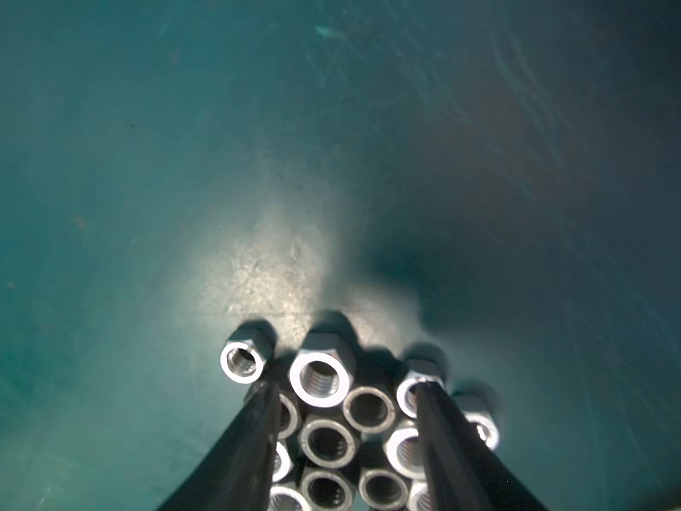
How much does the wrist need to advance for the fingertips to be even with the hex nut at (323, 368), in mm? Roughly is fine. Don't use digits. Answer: twenty-three millimetres
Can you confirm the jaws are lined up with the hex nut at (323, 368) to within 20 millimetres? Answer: yes
